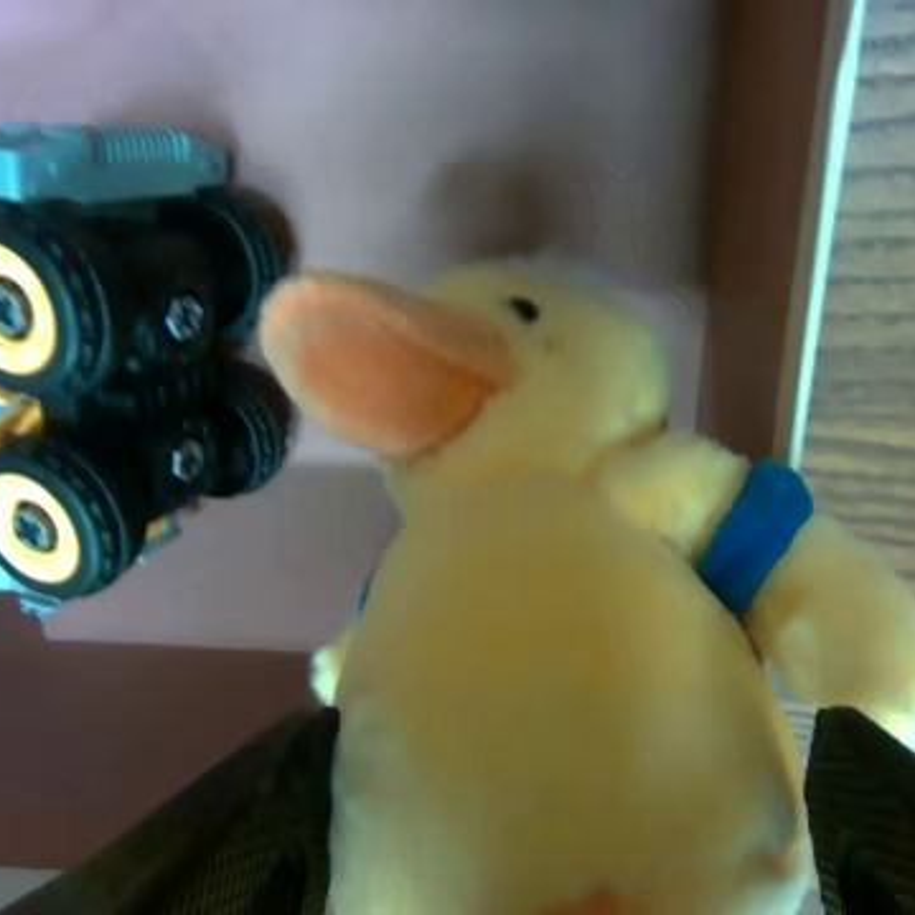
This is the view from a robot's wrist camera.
Q1. Are my fingertips within 2 centimetres of the pale plush?
A1. yep

